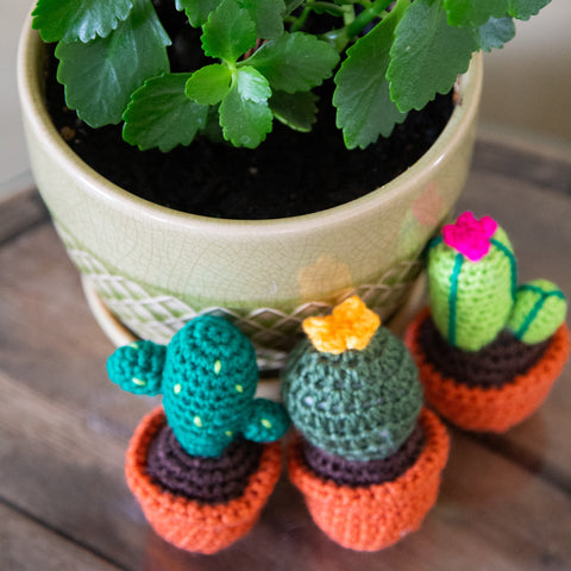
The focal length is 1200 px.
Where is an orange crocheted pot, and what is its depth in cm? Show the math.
Position in the image: (377, 500)
Edge pixels: (312, 516), (440, 474)
Size in the image = √((440 − 312)² + (516 − 474)²) = 135 px
Physical size ≈ 4.7 cm
Distance from the camera = focal length × physical size / size in the image = 1200 × 4.7 / 135 = 41.8 cm
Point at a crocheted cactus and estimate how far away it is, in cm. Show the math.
Position in the image: (202, 384)
Edge pixels: (124, 346), (283, 432)
Size in the image = √((283 − 124)² + (432 − 346)²) = 181 px
Physical size ≈ 6.0 cm
Distance from the camera = focal length × physical size / size in the image = 1200 × 6.0 / 181 = 39.8 cm
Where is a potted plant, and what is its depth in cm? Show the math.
Position in the image: (361, 431)
Edge pixels: (337, 307), (382, 547)
Size in the image = √((382 − 337)² + (547 − 307)²) = 244 px
Physical size ≈ 8.3 cm
Distance from the camera = focal length × physical size / size in the image = 1200 × 8.3 / 244 = 40.8 cm
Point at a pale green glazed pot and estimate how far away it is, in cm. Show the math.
Position in the image: (243, 253)
Edge pixels: (57, 228), (425, 239)
Size in the image = √((425 − 57)² + (239 − 228)²) = 368 px
Physical size ≈ 12.0 cm
Distance from the camera = focal length × physical size / size in the image = 1200 × 12.0 / 368 = 39.1 cm
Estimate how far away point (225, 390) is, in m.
0.390
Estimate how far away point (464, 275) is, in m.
0.407
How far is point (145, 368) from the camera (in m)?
0.405
